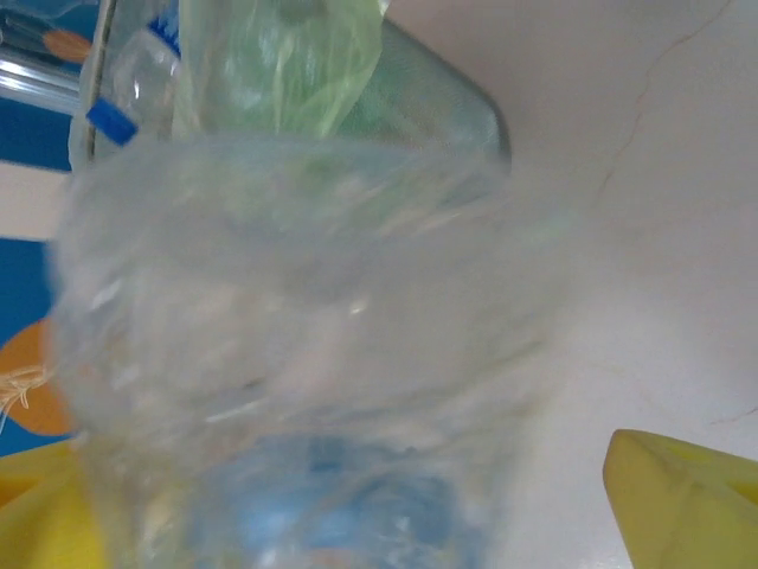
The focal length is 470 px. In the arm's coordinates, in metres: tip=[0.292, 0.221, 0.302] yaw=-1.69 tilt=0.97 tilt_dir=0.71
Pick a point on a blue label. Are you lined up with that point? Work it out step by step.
Blue label: at (164, 26)
Where the gripper would land if lowered vertically: (722, 378)
Error right in the picture: about -0.238 m
Error up in the picture: about 0.232 m
Picture right, in the arm's axes = (cos(yaw), sin(yaw)) = (cos(-1.69), sin(-1.69)) = (-0.119, -0.993)
Picture up, in the arm's axes = (-sin(yaw), cos(yaw)) = (0.993, -0.119)
Move = error right * picture right + error up * picture up = -0.238 * (-0.119, -0.993) + 0.232 * (0.993, -0.119) = (0.259, 0.209) m
Target = tip + move = (0.292, 0.221) + (0.259, 0.209) = (0.551, 0.430) m
Length of the move = sqrt(0.259^2 + 0.209^2) = 0.333 m
Lined up (within 0.02 m)? 0.333 >= 0.02, so no
